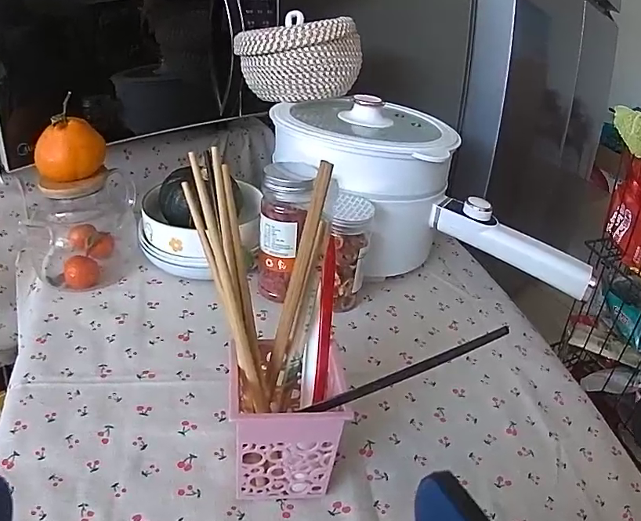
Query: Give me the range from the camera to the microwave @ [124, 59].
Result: about 57.6 centimetres
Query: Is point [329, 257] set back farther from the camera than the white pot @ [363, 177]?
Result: no
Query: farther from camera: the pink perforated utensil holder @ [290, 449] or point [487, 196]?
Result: point [487, 196]
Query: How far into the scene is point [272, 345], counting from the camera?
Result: about 33.8 centimetres
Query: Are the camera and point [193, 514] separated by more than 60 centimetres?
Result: no
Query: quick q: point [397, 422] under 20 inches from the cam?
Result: yes
